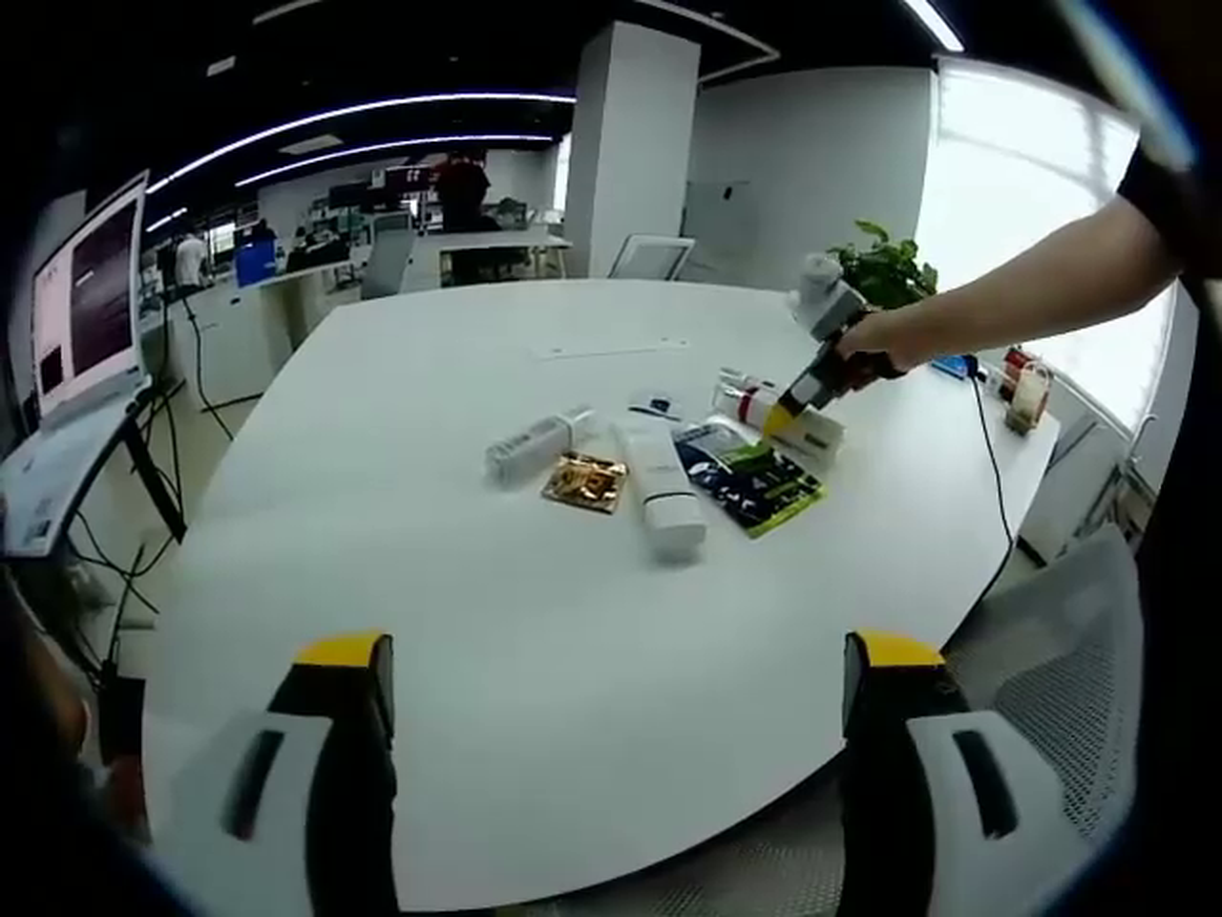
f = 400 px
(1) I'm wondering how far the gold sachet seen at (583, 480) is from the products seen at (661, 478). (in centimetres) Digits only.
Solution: 7.3
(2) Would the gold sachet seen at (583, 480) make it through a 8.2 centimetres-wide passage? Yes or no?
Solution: Yes
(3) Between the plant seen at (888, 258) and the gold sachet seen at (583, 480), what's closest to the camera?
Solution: gold sachet
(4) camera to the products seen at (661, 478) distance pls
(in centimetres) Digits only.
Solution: 32.3
